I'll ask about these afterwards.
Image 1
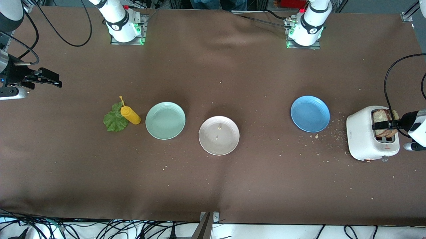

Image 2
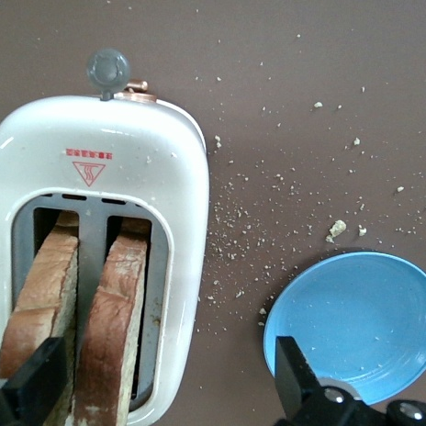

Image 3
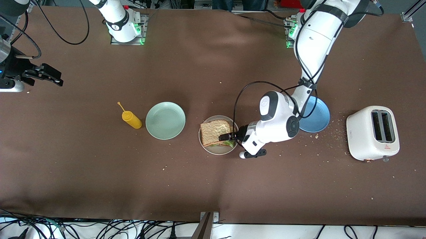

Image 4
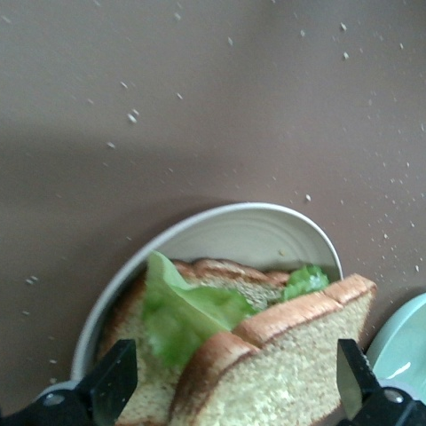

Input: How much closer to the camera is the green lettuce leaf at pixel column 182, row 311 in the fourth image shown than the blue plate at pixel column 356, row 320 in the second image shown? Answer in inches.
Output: 8.1 in
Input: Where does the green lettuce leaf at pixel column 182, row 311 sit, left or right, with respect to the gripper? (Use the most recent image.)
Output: left
